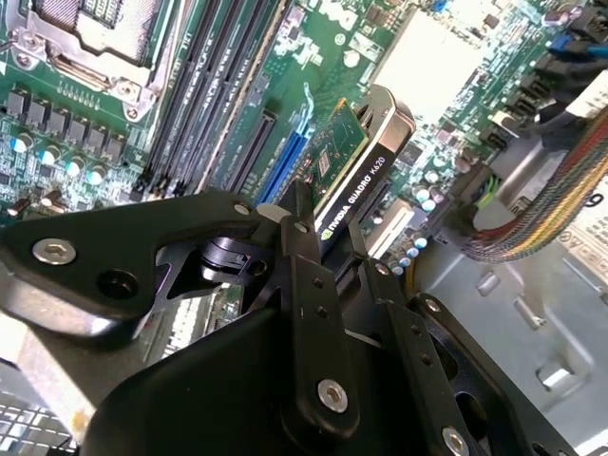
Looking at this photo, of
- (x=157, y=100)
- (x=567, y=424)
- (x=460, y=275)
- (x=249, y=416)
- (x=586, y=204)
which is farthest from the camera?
(x=460, y=275)

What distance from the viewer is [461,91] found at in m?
0.212

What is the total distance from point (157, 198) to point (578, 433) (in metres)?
0.229

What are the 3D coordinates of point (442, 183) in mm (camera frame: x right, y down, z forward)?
(89, -28, 241)

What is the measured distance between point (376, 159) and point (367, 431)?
0.270ft

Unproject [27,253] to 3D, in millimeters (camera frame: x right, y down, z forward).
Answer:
(-45, 4, 61)

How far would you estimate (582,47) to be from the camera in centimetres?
18.7

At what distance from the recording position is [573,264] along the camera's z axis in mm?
171

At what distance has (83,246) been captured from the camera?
6.8 cm

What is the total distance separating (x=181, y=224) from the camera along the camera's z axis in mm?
88

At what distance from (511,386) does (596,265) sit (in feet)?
0.347

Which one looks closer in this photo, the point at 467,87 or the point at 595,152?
the point at 595,152

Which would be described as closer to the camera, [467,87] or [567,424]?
[567,424]

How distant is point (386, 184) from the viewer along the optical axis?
230 mm

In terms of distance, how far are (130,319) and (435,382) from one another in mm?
61

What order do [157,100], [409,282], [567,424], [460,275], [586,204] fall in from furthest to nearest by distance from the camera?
1. [409,282]
2. [460,275]
3. [157,100]
4. [586,204]
5. [567,424]

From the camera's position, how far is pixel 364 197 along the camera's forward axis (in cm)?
12.9

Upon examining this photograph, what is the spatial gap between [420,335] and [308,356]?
0.036m

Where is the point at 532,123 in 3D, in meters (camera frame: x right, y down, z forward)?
(0.134, -0.061, 0.218)

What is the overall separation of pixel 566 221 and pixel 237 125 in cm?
17.1

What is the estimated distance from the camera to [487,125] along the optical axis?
22.4 cm

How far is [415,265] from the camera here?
0.269 m

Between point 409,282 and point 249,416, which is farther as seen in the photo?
point 409,282
